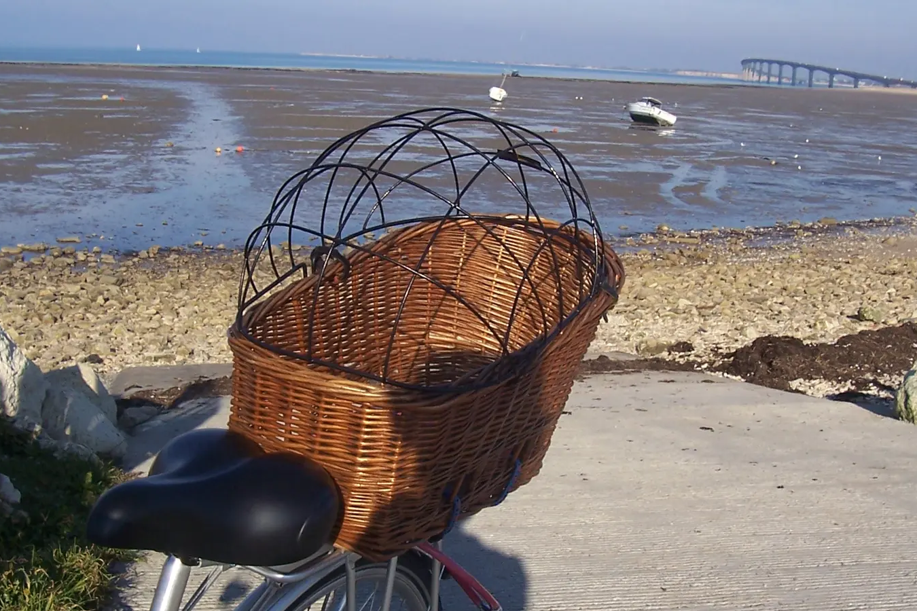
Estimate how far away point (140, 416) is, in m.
6.012
